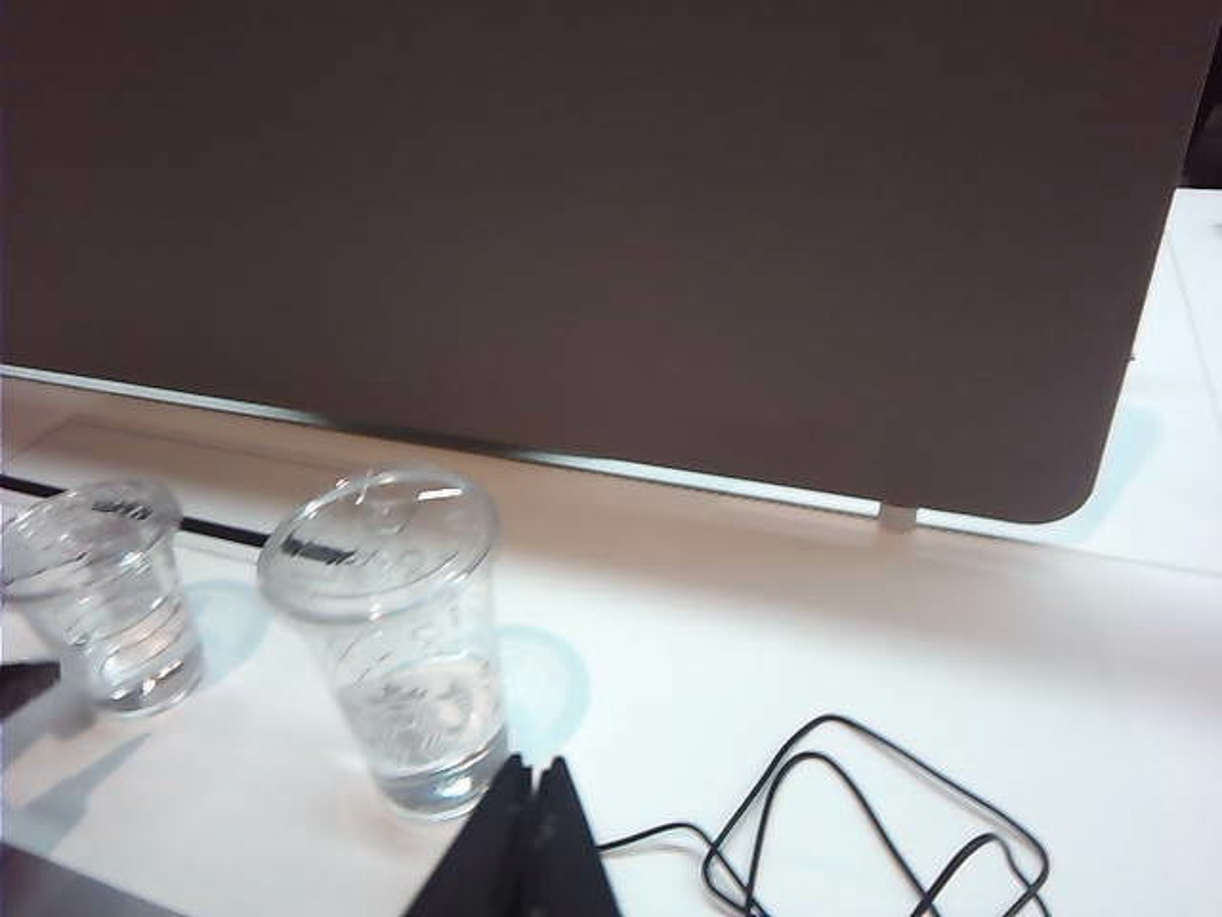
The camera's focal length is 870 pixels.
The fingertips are 0.279 m off the table.
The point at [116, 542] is 0.102 m above the table.
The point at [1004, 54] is 0.285 m above the table.
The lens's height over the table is 0.362 m.
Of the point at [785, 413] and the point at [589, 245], the point at [785, 413] is lower.
